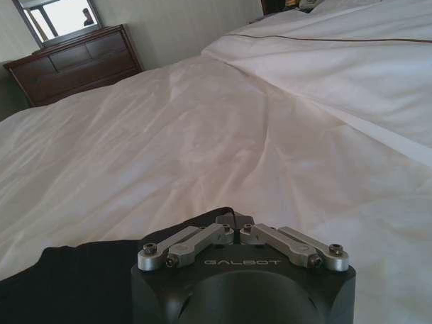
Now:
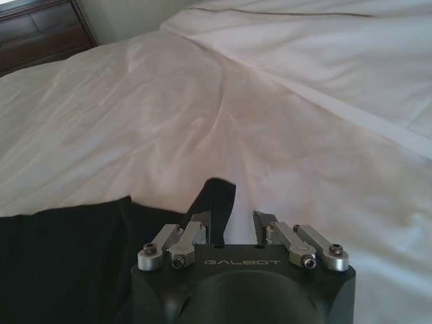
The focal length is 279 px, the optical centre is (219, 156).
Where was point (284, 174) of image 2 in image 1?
[343, 222]
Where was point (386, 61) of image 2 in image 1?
out of view
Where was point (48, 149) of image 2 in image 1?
[94, 177]
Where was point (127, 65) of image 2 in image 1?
[170, 91]
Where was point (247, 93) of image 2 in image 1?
[293, 123]
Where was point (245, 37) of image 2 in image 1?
[291, 65]
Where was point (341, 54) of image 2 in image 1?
[403, 84]
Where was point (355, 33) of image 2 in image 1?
[420, 62]
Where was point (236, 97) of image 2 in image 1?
[282, 127]
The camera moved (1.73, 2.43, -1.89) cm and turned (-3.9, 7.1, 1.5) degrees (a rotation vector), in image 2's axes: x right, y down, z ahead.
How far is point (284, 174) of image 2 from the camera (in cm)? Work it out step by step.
Same point in image 1: (343, 222)
Lens distortion: small
Corrected for the turn = (343, 222) rotated by (3.9, -7.1, -1.5) degrees = (304, 197)
Parallax in y = 197 - 174 = 23 px
Pixels from centre = 197 - 156 = 41 px
Depth = (focal length · move down - pixels from centre · move ahead) / parallax = (279 · 2.43 - 41 · (-1.89)) / 23 = (677.97 - (-77.49)) / 23 = 755.46 / 23 = 32.8 cm
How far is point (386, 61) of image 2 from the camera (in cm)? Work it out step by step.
Same point in image 1: out of view, so can't triangulate
Depth by eye ≈ 36.5 cm
